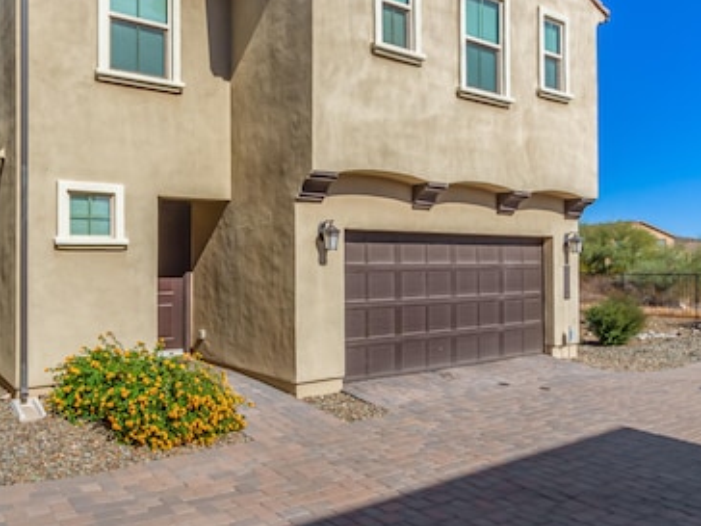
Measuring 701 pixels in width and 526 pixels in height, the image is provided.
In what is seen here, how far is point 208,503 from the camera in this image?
5.01 m

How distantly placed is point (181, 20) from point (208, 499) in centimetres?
723

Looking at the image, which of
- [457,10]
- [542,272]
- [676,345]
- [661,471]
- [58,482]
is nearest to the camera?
[58,482]

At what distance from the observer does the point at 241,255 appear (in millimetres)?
9238

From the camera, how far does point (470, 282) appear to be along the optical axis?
439 inches

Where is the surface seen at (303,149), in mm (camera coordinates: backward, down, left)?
(-8231, -1590, 684)

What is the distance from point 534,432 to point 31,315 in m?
6.70

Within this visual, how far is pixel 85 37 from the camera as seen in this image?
26.5 feet

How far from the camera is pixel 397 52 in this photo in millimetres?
9071

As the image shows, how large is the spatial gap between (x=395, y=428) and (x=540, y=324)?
595 centimetres

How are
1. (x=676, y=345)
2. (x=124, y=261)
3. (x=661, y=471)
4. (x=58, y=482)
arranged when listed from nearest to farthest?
(x=58, y=482) → (x=661, y=471) → (x=124, y=261) → (x=676, y=345)

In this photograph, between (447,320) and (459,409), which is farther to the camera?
(447,320)

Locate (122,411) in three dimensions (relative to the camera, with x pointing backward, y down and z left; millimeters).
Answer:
(-6398, 1680, 2585)

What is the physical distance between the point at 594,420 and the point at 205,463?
17.2ft

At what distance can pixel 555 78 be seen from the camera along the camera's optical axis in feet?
40.1

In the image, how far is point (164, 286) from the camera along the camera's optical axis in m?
9.89

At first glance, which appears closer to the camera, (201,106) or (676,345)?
(201,106)

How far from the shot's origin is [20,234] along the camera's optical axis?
7509mm

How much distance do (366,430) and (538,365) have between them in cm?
530

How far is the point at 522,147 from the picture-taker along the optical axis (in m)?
11.4

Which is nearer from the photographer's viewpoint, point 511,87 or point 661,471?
point 661,471

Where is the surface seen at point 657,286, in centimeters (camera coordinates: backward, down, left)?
(-2712, 95, -1263)

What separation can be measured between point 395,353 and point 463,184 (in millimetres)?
3111
